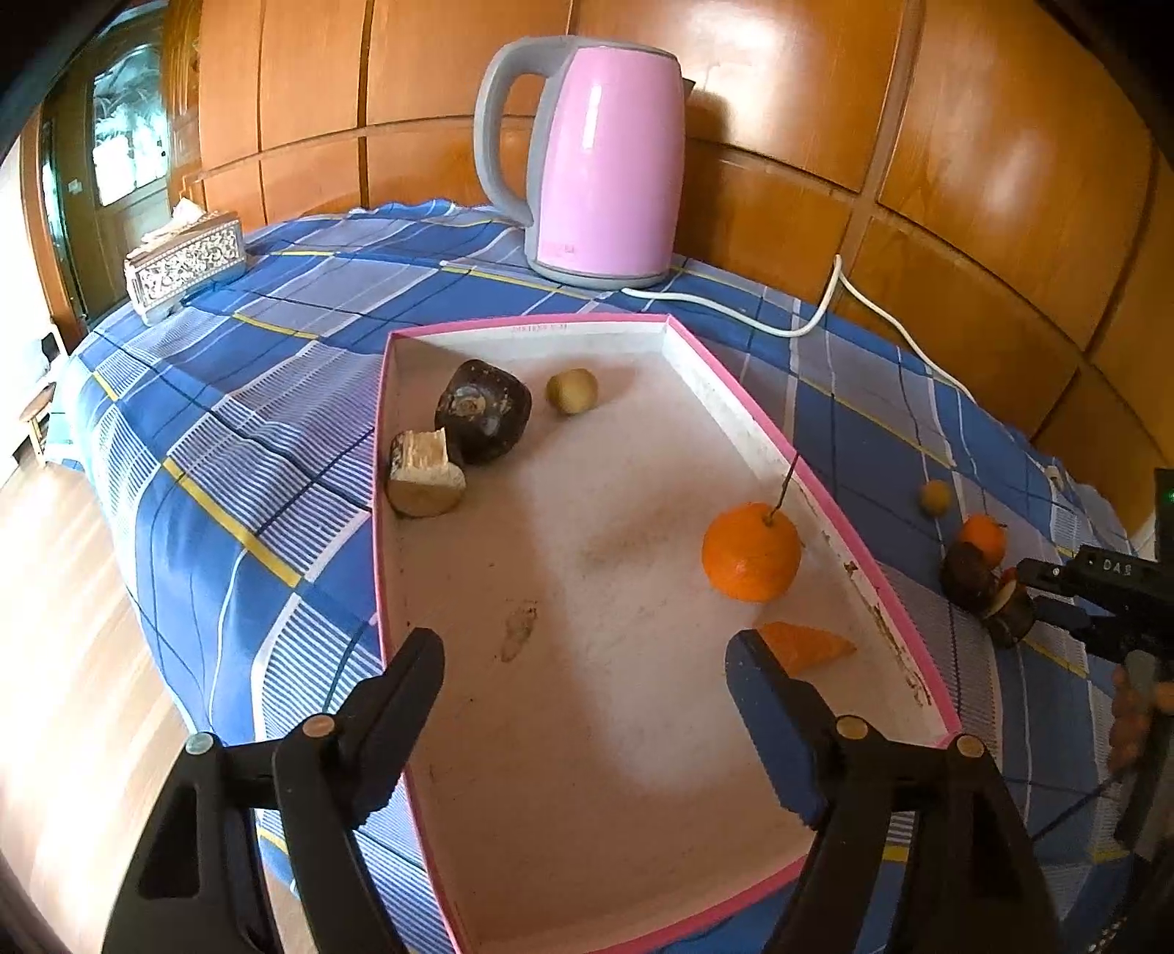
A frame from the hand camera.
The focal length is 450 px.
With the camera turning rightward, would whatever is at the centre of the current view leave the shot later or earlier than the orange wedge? earlier
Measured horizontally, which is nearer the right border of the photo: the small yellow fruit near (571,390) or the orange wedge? the orange wedge
